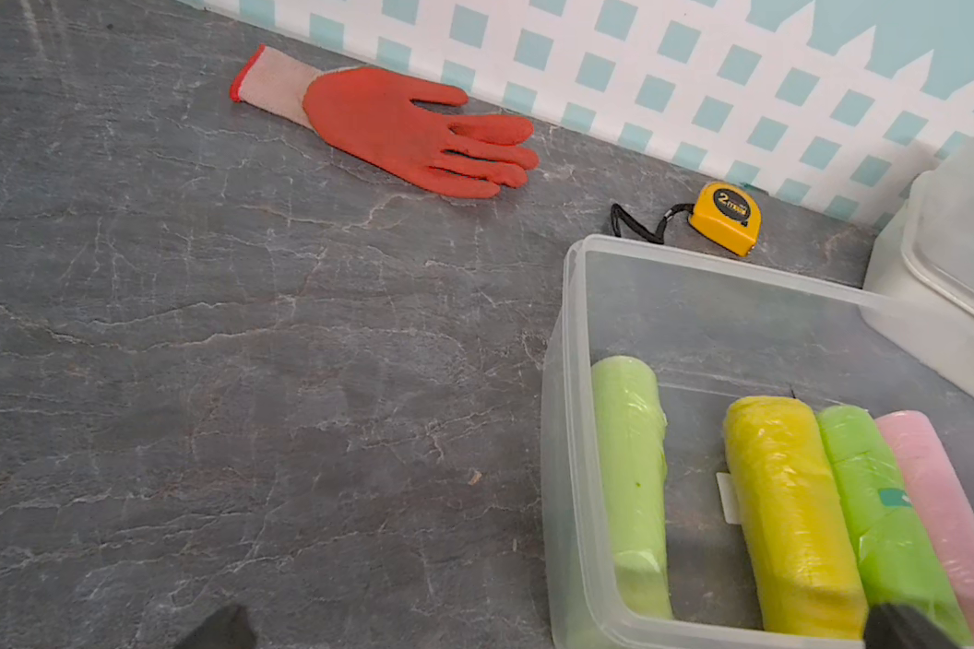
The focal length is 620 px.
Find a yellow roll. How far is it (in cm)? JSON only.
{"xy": [794, 524], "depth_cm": 32.7}
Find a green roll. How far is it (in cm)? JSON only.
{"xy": [892, 547], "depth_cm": 33.8}
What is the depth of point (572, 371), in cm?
28.7
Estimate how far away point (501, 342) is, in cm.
40.0
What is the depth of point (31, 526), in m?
0.263
